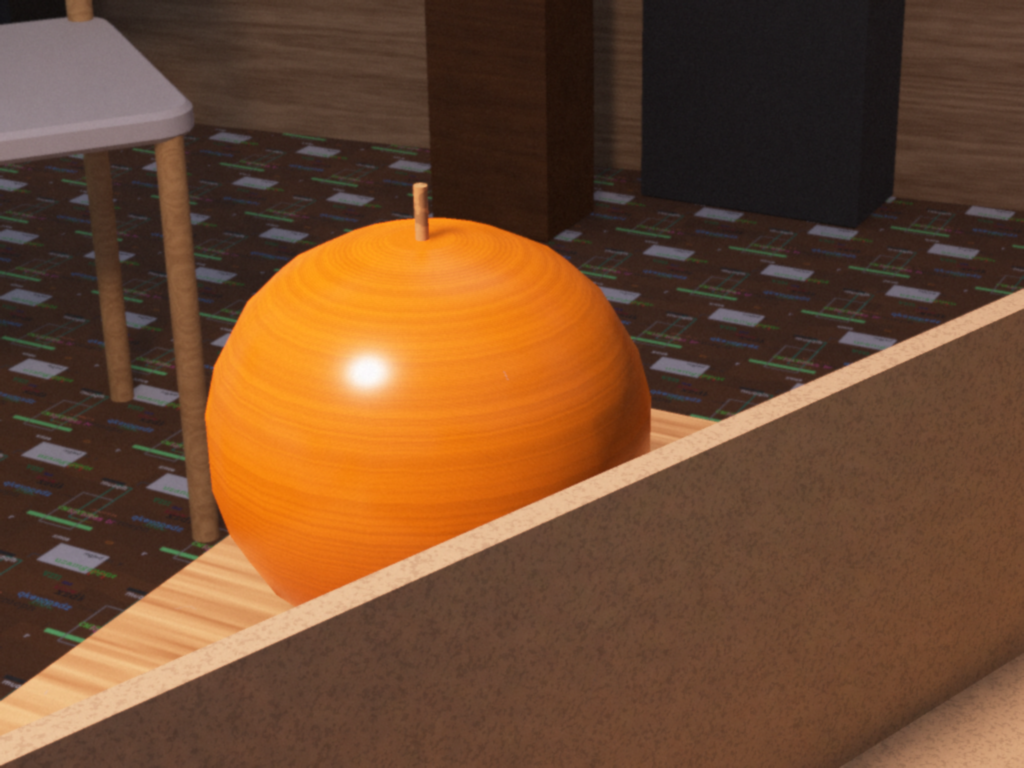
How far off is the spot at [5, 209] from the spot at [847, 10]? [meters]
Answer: Around 1.3 m.
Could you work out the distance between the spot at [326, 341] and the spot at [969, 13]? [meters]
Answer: I'd say 2.6 m.
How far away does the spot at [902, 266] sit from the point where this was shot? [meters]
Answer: It's about 2.7 m away.
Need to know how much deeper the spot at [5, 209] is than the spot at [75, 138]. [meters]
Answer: By about 1.2 m.
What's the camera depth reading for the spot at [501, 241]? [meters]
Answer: 0.4 m or so.
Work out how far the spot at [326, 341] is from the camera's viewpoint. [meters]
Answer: It's about 0.3 m away.
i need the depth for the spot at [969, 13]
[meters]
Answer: The depth is 2.8 m.
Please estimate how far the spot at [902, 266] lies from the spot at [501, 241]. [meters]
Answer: Around 2.4 m.
